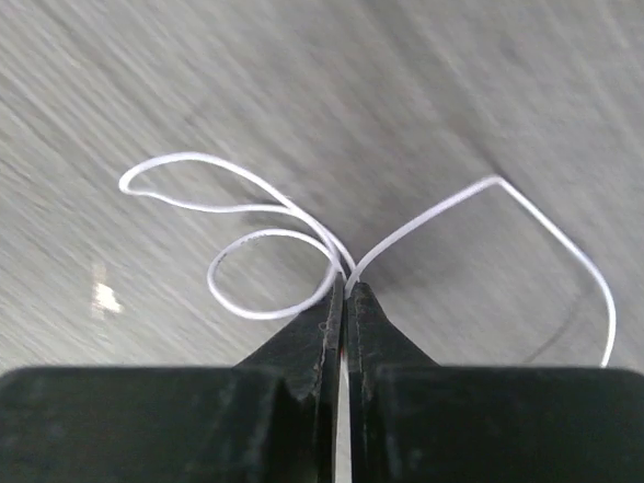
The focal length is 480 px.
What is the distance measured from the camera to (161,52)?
0.129m

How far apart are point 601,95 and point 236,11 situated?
0.098 m

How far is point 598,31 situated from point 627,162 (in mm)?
37

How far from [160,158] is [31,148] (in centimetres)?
4.0

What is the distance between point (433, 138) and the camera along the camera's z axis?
0.129 metres

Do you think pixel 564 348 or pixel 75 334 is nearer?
pixel 564 348

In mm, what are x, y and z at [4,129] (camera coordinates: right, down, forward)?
(-93, -33, 144)

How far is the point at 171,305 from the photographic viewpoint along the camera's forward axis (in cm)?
16.4

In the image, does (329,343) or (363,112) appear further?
(363,112)

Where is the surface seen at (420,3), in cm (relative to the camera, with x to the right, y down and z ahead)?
(2.4, -5.9, 11.5)

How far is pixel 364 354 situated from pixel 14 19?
128 millimetres

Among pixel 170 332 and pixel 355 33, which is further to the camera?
pixel 170 332

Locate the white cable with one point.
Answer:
[493,181]

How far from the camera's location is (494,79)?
0.120 metres

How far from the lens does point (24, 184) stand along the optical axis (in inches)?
5.96

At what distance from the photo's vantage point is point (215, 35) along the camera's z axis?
0.411 feet

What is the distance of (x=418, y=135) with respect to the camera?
5.08 inches

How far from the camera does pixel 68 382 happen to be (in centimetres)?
3.5
